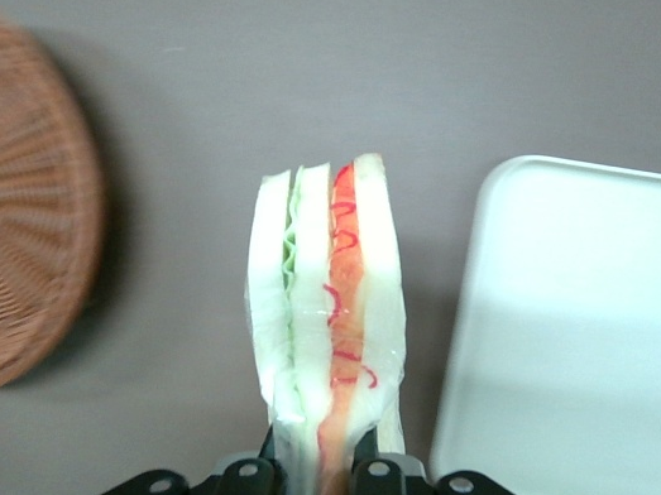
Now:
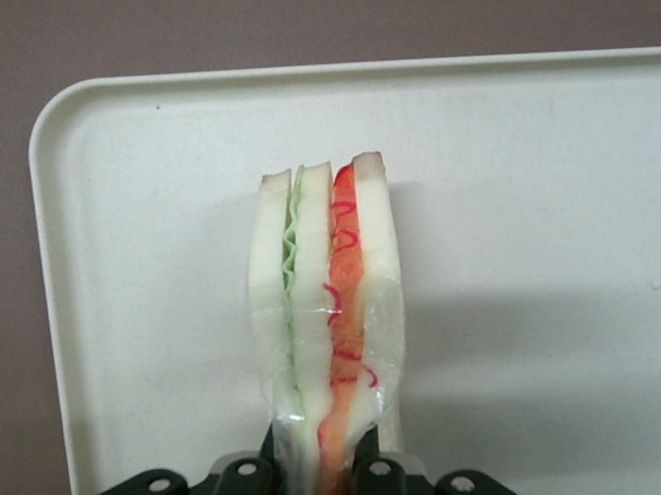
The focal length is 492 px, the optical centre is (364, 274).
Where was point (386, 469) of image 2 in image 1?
on the gripper
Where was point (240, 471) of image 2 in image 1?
on the gripper
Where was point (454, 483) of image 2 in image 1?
on the gripper
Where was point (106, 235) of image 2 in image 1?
[499, 245]
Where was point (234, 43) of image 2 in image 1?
[614, 143]
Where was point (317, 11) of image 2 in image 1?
out of view
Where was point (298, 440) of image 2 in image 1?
moved
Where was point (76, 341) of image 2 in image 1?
[461, 305]
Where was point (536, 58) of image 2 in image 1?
out of view
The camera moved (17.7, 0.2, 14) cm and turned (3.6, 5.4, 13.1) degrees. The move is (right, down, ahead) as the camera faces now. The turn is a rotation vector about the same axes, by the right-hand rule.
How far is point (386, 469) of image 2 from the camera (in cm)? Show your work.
Match in image 1: it moves with the camera, so can't triangulate
Estimated depth ~ 11.7 cm
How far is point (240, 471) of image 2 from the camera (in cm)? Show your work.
Match in image 1: it moves with the camera, so can't triangulate
Estimated depth ~ 11.6 cm
